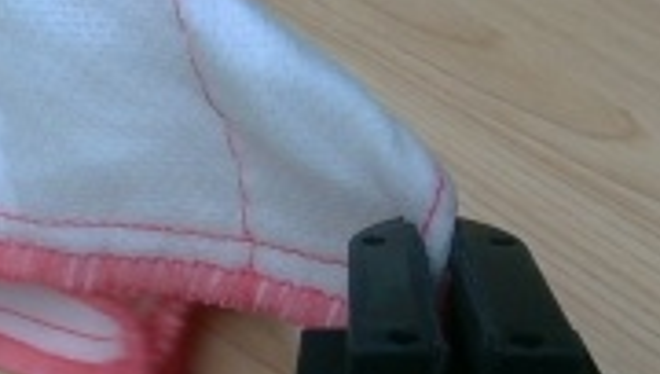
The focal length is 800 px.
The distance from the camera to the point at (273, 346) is 15.4 centimeters.
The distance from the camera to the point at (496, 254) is 9.6 centimeters.
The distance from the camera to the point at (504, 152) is 18.5 centimeters.
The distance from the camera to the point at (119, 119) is 11.8 centimeters.
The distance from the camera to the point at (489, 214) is 17.4 centimeters.
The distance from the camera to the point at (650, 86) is 19.8 centimeters.
